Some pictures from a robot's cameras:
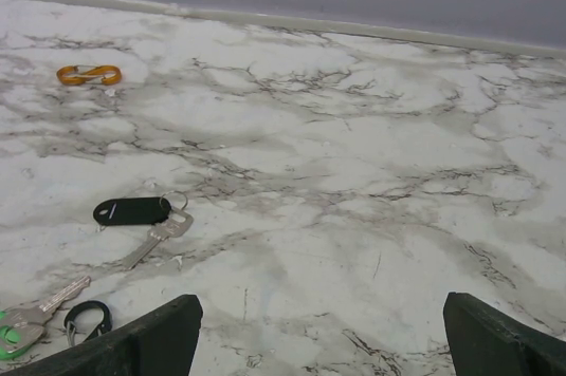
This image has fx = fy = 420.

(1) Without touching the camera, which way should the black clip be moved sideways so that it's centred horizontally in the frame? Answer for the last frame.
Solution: right
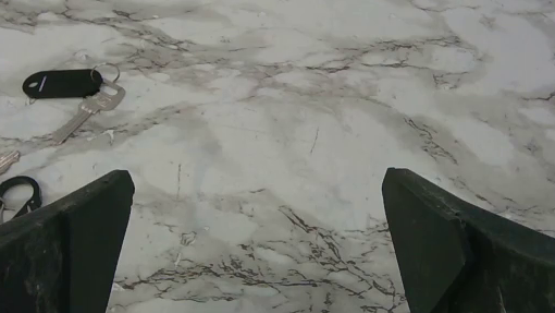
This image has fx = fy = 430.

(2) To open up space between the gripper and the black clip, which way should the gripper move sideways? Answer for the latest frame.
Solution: right
